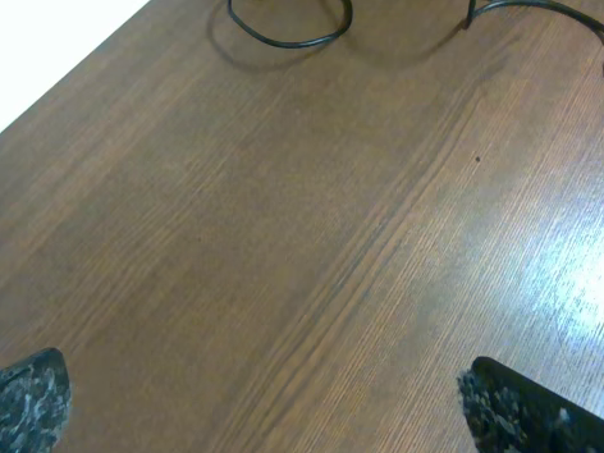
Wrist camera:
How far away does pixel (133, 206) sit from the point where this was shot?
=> approx. 0.383 m
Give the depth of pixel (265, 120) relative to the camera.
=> approx. 0.424 m
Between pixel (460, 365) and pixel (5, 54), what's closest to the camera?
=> pixel (460, 365)
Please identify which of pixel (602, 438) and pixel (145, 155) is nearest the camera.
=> pixel (602, 438)
